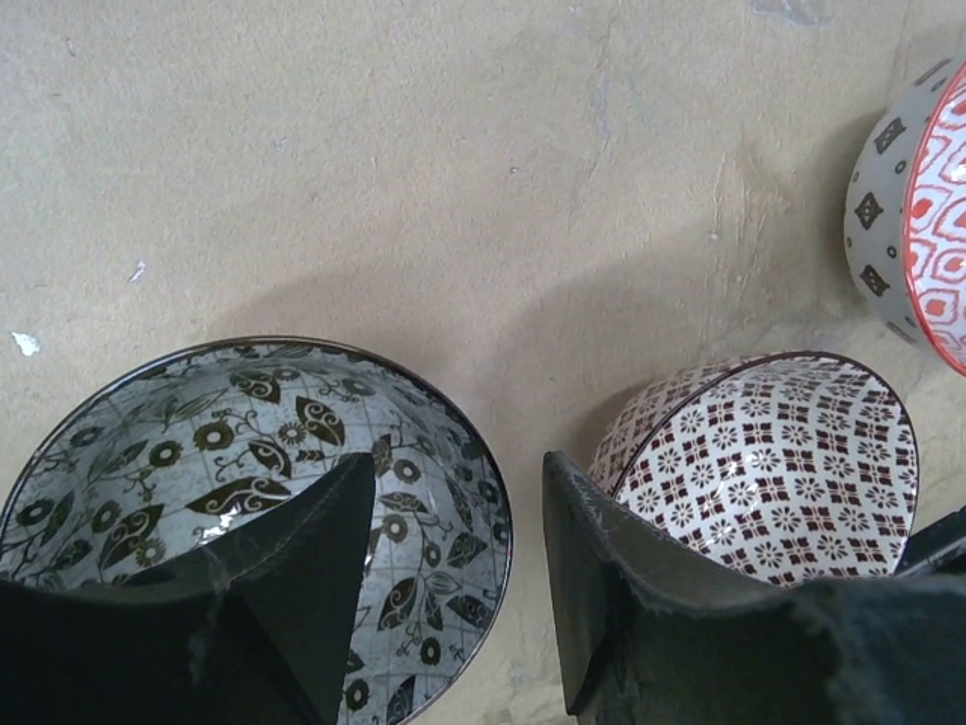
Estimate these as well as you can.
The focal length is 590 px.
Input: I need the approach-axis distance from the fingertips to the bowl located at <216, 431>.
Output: 19 millimetres.
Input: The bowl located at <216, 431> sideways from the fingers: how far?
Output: Left by 71 millimetres.
